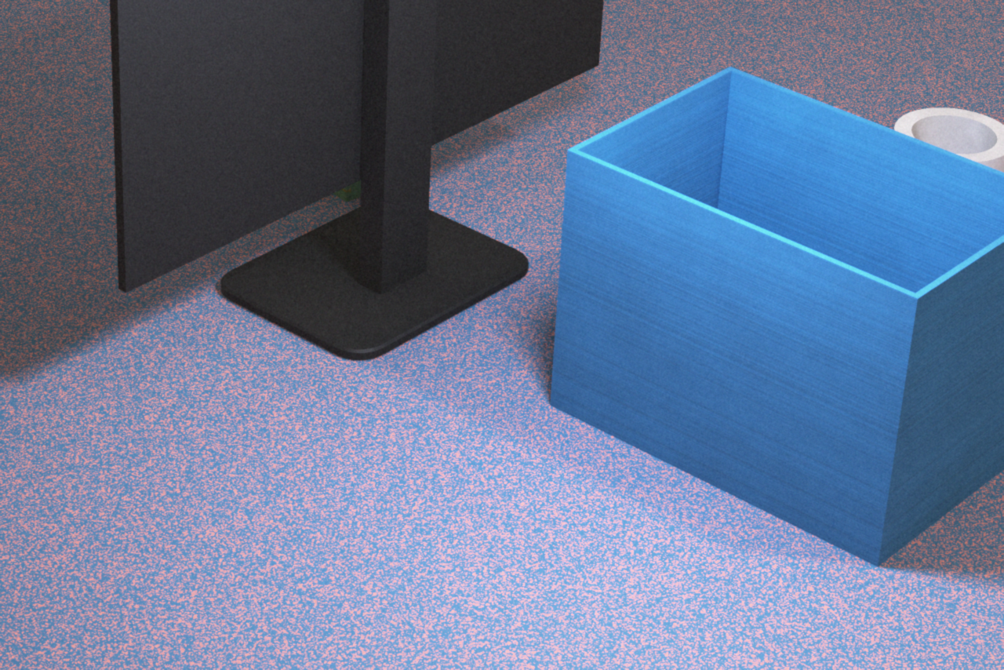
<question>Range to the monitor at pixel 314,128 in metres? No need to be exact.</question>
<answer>2.1</answer>
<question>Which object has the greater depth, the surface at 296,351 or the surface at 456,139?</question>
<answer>surface at 456,139</answer>
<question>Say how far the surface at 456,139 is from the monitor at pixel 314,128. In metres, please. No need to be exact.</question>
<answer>0.4</answer>
